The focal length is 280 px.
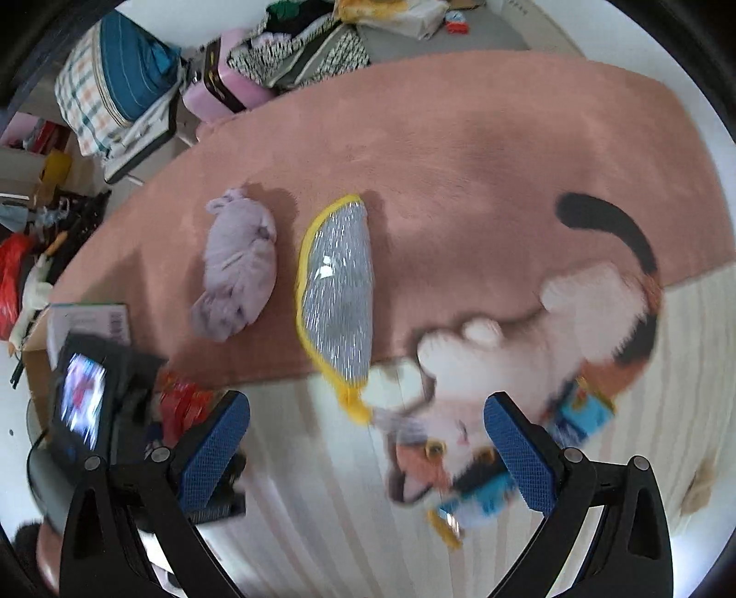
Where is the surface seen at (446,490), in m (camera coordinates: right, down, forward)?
(0.070, 0.153, 0.202)

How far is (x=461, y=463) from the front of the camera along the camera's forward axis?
0.20m

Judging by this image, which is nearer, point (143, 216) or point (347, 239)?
point (347, 239)

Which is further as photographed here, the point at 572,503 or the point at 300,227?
the point at 300,227

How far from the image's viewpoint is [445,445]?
7.85 inches

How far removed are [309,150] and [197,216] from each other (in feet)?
0.41

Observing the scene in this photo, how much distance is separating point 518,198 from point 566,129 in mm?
99

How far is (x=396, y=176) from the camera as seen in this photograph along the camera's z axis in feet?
0.64

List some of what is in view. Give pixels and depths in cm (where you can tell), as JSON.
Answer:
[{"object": "pink case", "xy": [225, 87], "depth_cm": 52.8}, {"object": "printed calico cat", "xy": [552, 331], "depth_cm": 18.0}, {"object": "grey cushioned seat", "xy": [437, 43]}]

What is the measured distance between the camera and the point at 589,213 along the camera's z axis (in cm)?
16.7

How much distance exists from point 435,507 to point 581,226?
0.27 meters

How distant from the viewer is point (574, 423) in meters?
0.16

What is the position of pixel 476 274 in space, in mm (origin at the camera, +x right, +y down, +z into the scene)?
(79, -26, 190)

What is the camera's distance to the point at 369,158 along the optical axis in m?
0.20

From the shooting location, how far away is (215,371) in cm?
23.4

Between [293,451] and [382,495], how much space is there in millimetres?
89

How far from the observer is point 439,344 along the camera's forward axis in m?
0.20

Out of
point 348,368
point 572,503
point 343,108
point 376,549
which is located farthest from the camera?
point 376,549
